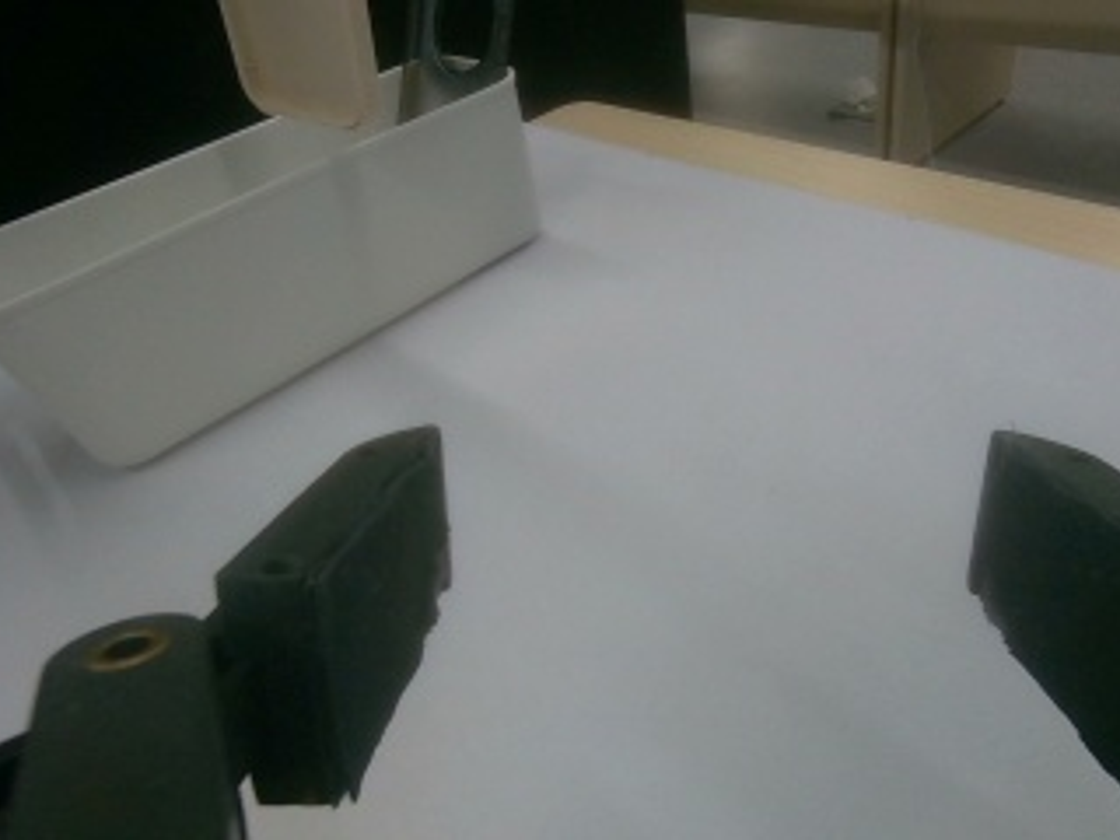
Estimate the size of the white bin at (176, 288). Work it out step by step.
Real size ≈ 25.7 cm
Opposite edges: (8, 369), (528, 161)
Size in pixels = √((528 - 8)² + (369 - 161)²) = 560 px
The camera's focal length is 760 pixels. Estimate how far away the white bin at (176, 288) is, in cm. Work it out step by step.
Distance from the camera = focal length · real size / size in pixels = 760 · 25.7 / 560 = 34.9 cm
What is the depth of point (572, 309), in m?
0.396
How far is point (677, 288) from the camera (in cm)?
39.4
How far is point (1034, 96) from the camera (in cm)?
209.9
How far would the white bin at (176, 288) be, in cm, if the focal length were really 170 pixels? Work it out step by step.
Distance from the camera = focal length · real size / size in pixels = 170 · 25.7 / 560 = 7.8 cm
